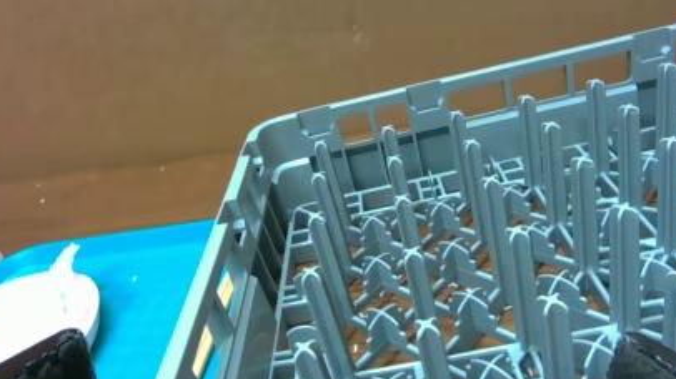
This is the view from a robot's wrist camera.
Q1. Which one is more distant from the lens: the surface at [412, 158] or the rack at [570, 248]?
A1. The more distant is the surface at [412, 158].

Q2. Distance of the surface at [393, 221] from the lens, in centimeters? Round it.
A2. The camera is 43 centimeters from the surface at [393, 221].

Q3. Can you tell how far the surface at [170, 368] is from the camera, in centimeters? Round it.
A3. It's 23 centimeters away.

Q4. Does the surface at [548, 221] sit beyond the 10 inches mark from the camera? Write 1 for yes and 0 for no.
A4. 1

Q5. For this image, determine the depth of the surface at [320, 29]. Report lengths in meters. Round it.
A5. 0.58 meters or so.

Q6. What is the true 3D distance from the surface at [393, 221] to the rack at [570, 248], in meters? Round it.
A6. 0.14 meters

